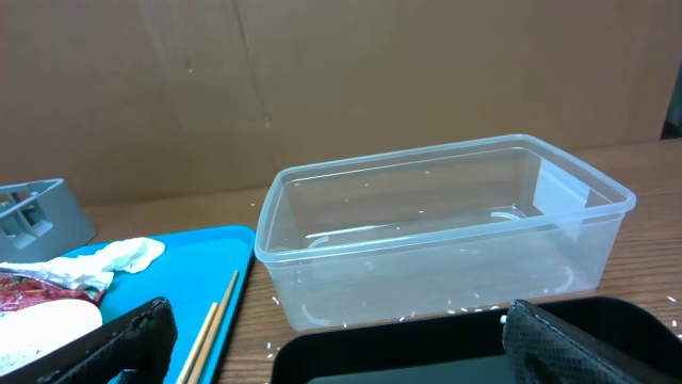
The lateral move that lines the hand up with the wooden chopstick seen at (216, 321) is 12 cm to the left.
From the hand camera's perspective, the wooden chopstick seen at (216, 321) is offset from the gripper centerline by 19 cm down.
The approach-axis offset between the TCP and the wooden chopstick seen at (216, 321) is 19 cm.
